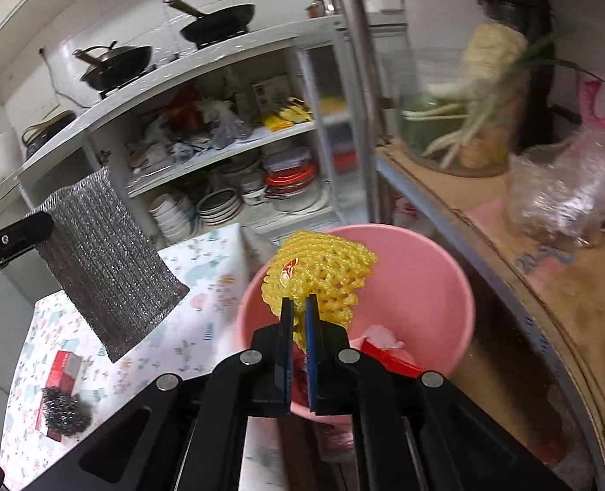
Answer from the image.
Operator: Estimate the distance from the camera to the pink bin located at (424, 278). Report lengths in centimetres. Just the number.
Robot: 28.5
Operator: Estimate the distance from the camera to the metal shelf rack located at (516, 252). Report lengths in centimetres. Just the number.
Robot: 19.2
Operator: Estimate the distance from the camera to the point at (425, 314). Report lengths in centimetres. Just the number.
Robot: 30.1
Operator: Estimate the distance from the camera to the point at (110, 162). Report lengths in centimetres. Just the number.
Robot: 78.0
